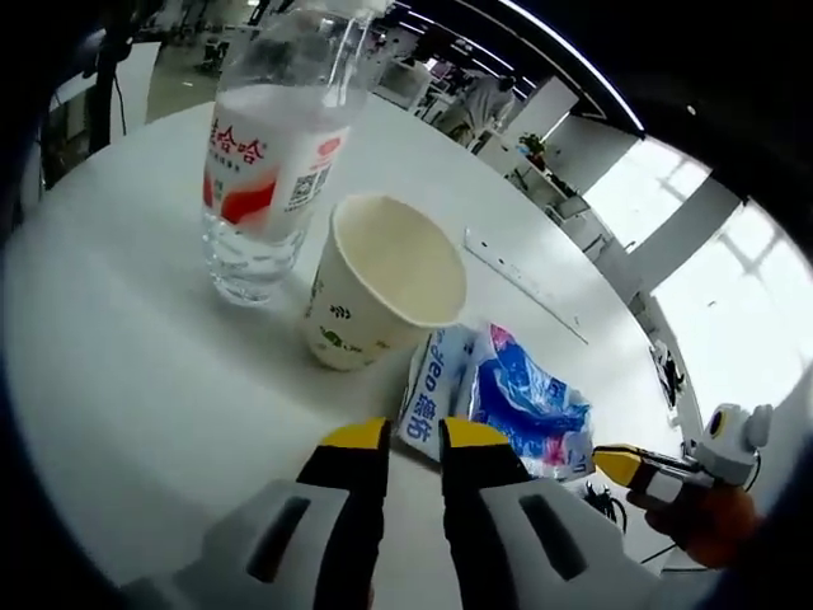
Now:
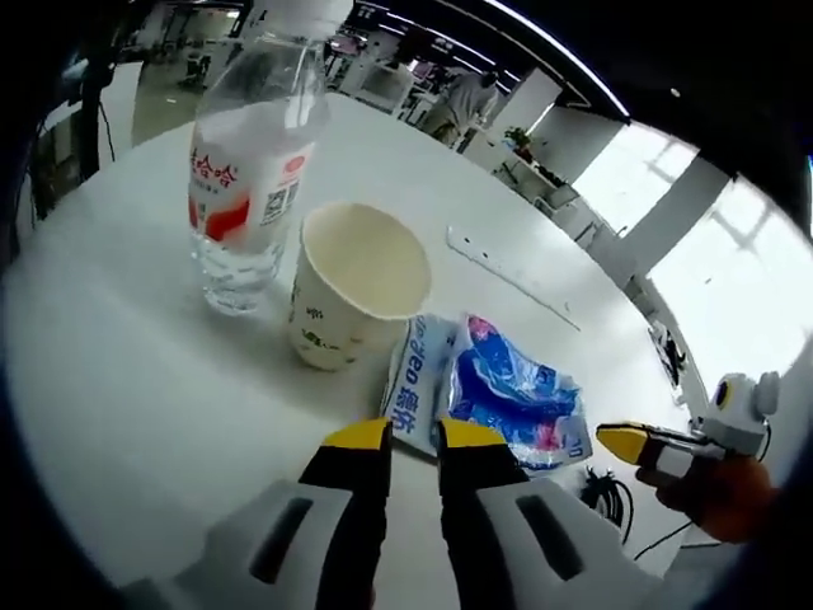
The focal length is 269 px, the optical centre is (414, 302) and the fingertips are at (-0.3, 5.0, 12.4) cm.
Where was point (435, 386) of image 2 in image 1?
[451, 394]
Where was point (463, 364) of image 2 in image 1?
[483, 373]
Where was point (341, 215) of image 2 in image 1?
[372, 207]
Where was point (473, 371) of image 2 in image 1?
[493, 382]
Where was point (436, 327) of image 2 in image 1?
[455, 333]
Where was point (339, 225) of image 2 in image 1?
[371, 217]
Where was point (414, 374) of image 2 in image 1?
[433, 380]
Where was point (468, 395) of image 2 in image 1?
[484, 406]
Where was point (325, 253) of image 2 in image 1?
[358, 246]
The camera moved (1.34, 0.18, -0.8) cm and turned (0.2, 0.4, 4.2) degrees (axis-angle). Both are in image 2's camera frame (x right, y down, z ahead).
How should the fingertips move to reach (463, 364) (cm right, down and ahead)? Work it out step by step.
Match in image 1: (483, 373)
Lens distortion: too large to triangulate
Estimated depth ≈ 16.8 cm
Right of the camera = (x − centre x) × depth ÷ focal length = (463 − 414) × 16.8 ÷ 269 = 3.1 cm
Down from the camera = (y − centre y) × depth ÷ focal length = (364 − 302) × 16.8 ÷ 269 = 3.9 cm
From the fingertips = (right, down, depth) − fingertips = (3.1, 3.9, 16.8) − (-0.3, 5.0, 12.4) = (3.4, -1.1, 4.4) cm
Would the fingertips close on that exact spot? no
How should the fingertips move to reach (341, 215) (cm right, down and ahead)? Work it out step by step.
Match in image 1: (372, 207)
Lens distortion: too large to triangulate
Estimated depth ≈ 13.4 cm
Right of the camera ≈ -3.9 cm
Down from the camera ≈ -4.6 cm
From the fingertips = (right, down, depth) − fingertips = (-3.9, -4.6, 13.4) − (-0.3, 5.0, 12.4) = (-3.6, -9.6, 1.0) cm
Would the fingertips close on that exact spot? no
